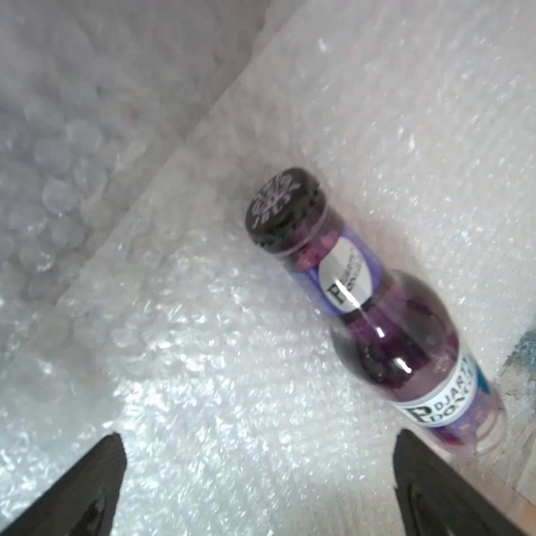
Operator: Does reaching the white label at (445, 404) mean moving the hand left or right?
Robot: Right.
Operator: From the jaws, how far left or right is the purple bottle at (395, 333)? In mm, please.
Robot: Right: 57 mm.
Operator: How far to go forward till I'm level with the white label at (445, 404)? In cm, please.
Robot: About 4.1 cm.
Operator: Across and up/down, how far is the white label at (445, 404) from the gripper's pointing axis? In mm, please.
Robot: Right: 91 mm / down: 30 mm.
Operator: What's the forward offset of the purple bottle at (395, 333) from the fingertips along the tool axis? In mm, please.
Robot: About 38 mm.
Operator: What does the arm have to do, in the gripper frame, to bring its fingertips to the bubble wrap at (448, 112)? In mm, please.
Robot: Right: 100 mm / up: 88 mm / forward: 113 mm.
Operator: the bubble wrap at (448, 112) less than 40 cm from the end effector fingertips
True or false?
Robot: True.
